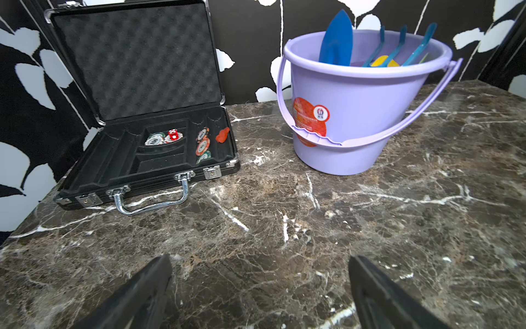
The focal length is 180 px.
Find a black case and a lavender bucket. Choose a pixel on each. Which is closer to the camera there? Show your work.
Black case: pixel (136, 51), depth: about 39.3 cm
Lavender bucket: pixel (351, 102), depth: about 22.6 cm
Comparison: 22.6 < 39.3
Closer to the camera: lavender bucket
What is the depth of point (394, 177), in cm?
31.5
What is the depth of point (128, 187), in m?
0.29
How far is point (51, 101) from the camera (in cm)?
40.8
